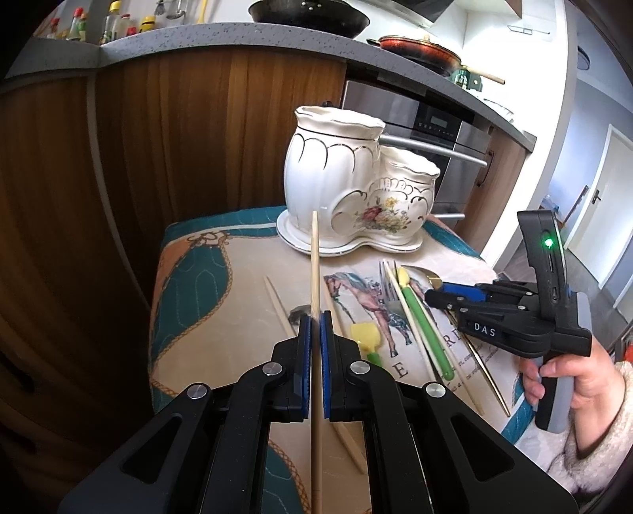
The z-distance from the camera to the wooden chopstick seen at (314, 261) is 6 in.
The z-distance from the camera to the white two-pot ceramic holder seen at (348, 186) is 8 in.
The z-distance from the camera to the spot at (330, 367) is 3 in.
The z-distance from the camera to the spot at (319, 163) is 8 in.
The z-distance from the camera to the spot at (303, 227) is 10 in.
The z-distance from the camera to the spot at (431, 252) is 13 in.
